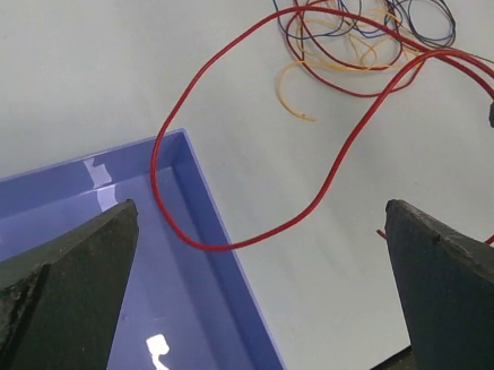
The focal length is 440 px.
Quick check: fingertips to the purple bin located at (195, 361), along the approach axis, how far?
1) 32 millimetres 2) 15 millimetres
2

L/R offset to the purple bin located at (195, 361) from the tips?
1) left by 53 millimetres 2) right by 53 millimetres
1

